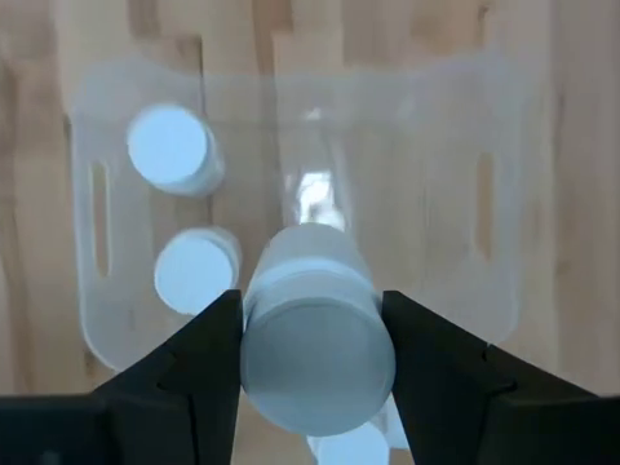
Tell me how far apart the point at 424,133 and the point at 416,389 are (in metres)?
0.22

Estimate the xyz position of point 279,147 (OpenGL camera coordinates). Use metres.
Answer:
(-0.020, 0.053, -0.263)

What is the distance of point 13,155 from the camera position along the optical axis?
0.792ft

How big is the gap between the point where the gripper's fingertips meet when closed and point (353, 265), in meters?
0.02

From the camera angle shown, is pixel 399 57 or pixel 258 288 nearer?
pixel 258 288

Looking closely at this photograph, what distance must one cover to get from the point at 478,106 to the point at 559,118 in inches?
2.16

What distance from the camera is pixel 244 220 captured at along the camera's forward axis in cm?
26.1

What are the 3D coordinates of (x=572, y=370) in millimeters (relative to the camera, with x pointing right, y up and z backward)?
(175, -92, -293)

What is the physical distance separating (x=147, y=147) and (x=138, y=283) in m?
0.11

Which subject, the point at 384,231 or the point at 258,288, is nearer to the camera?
the point at 258,288

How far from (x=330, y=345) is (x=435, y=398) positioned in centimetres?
2.4

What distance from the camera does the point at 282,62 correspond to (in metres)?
0.26

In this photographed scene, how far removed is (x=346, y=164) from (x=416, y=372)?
19.7 centimetres

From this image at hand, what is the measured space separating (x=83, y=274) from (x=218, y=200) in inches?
3.81

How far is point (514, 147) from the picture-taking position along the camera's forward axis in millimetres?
283

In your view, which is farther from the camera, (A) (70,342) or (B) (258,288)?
(A) (70,342)

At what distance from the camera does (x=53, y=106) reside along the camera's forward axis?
24.4 centimetres

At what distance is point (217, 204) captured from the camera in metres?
0.26

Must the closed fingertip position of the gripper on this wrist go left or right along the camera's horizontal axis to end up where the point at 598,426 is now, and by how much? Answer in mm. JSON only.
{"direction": "right", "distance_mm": 29}

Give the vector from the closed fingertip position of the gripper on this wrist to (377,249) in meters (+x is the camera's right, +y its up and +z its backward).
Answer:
(0.042, 0.009, -0.163)

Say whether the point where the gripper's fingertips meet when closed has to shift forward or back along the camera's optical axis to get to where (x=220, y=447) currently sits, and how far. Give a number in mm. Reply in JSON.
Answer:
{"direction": "back", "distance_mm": 30}

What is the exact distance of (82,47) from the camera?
9.64 inches

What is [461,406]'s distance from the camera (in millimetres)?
69

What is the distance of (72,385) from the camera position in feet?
0.82

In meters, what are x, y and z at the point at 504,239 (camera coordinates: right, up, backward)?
(0.126, -0.005, -0.284)
